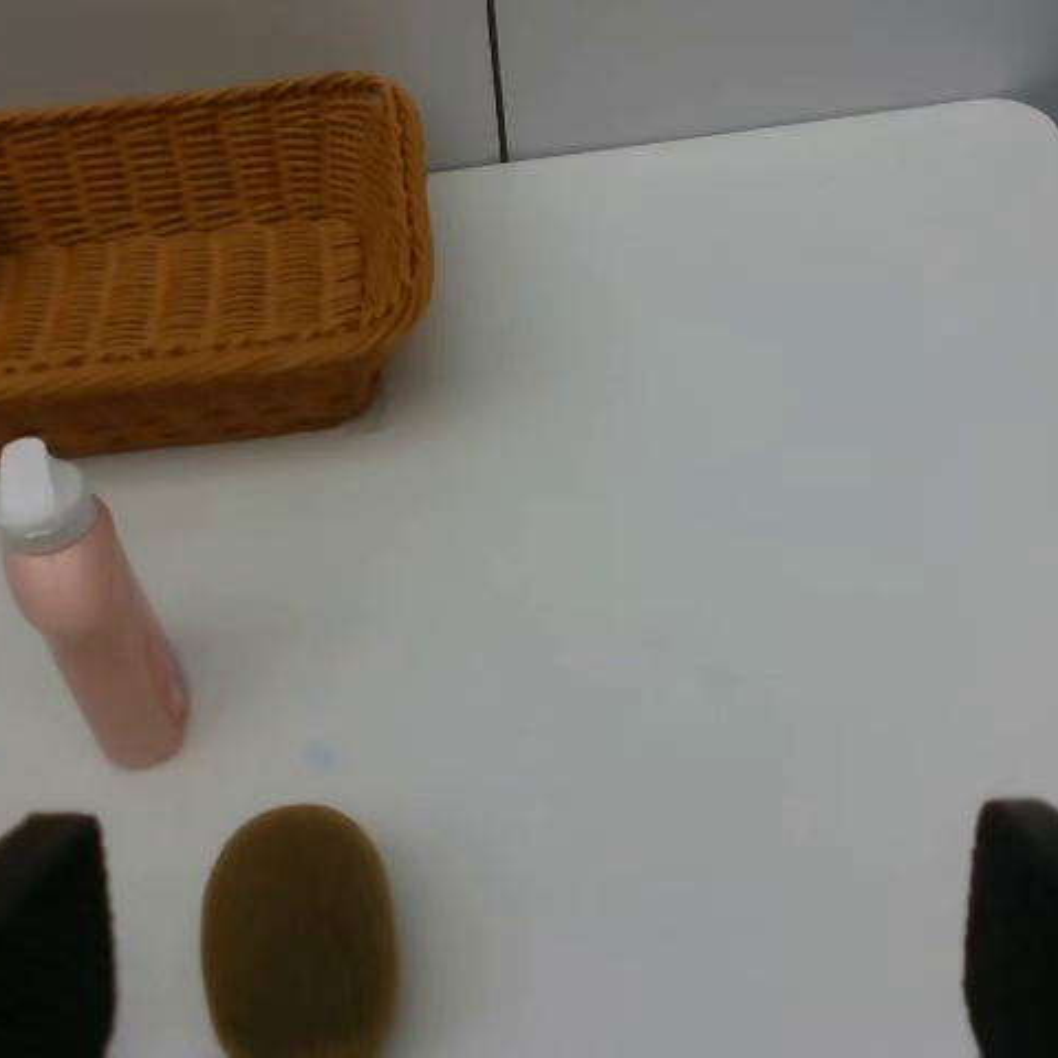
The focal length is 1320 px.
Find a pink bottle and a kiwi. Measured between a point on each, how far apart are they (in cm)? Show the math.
Pink bottle: at (93, 629), depth ≈ 38.8 cm
Kiwi: at (298, 929), depth ≈ 36.5 cm
Difference across the image ≈ 10.2 cm
Depth difference = 38.8 − 36.5 = 2.3 cm
Straight-line distance = √(difference across the image² + depth difference²) = √(10.2² + 2.3²) = 10.5 cm
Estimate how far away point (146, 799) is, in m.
0.44
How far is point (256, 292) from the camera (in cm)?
60.4
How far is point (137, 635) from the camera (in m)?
0.41
